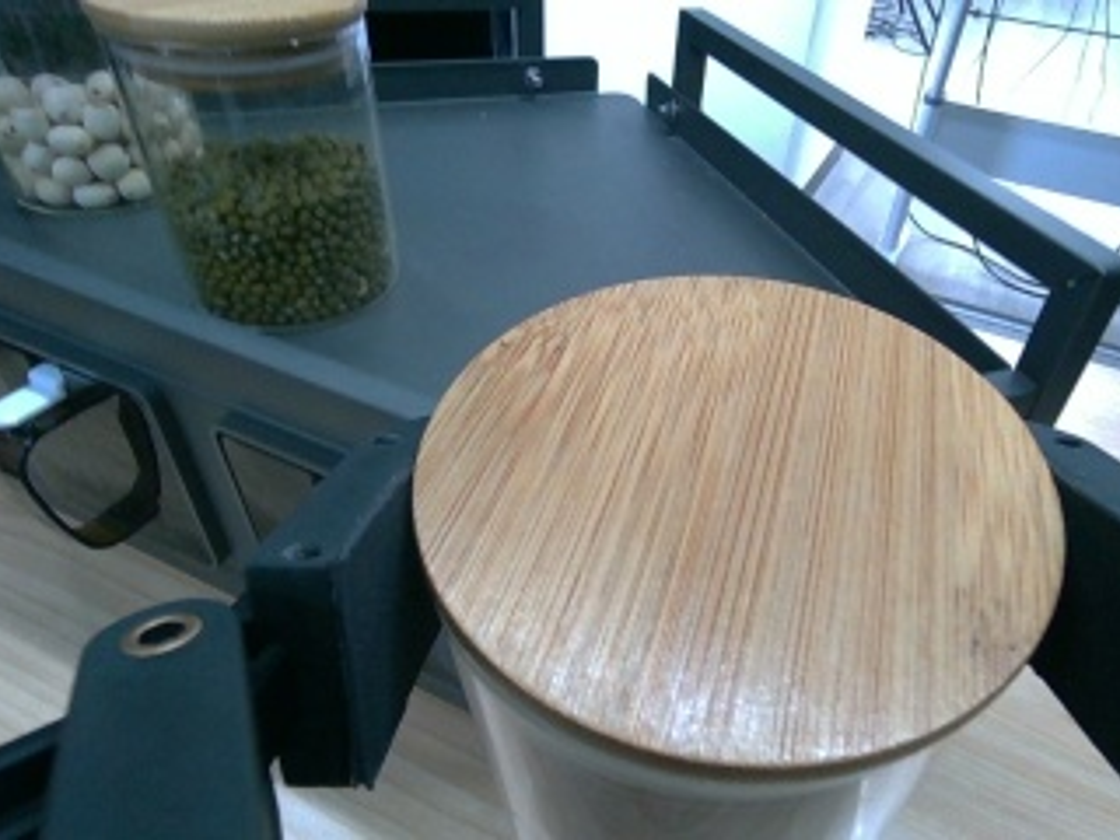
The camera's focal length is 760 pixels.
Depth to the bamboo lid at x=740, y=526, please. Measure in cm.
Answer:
From the viewpoint of this photo, the bamboo lid at x=740, y=526 is 7.2 centimeters away.
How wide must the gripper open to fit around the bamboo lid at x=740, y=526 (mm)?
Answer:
The real-world width of the bamboo lid at x=740, y=526 is close to 62 millimeters.
